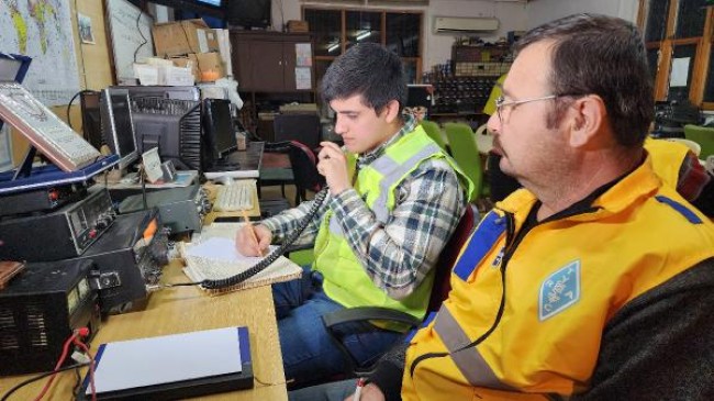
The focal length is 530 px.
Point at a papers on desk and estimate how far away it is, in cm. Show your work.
Position in the image: (229, 260)
Edge pixels: (179, 246), (299, 277)
Apparent size = √((299 - 179)² + (277 - 246)²) = 124 px
Actual size ≈ 30.4 cm
Depth = focal length · actual size / apparent size = 530 · 30.4 / 124 = 129.9 cm
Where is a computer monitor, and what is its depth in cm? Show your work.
Position in the image: (119, 125)
Edge pixels: (110, 88), (127, 166)
Apparent size = √((127 - 110)² + (166 - 88)²) = 80 px
Actual size ≈ 27.7 cm
Depth = focal length · actual size / apparent size = 530 · 27.7 / 80 = 183.5 cm
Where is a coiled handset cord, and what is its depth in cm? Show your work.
Position in the image: (272, 254)
Edge pixels: (210, 289), (327, 189)
Apparent size = √((327 - 210)² + (289 - 189)²) = 154 px
Actual size ≈ 35.3 cm
Depth = focal length · actual size / apparent size = 530 · 35.3 / 154 = 121.5 cm
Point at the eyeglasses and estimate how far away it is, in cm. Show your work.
Position in the image: (515, 102)
Edge pixels: (495, 108), (561, 95)
Apparent size = √((561 - 495)² + (108 - 95)²) = 67 px
Actual size ≈ 12.2 cm
Depth = focal length · actual size / apparent size = 530 · 12.2 / 67 = 96.5 cm
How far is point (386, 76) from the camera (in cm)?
135.2
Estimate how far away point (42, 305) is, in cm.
91.5
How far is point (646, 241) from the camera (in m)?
0.811
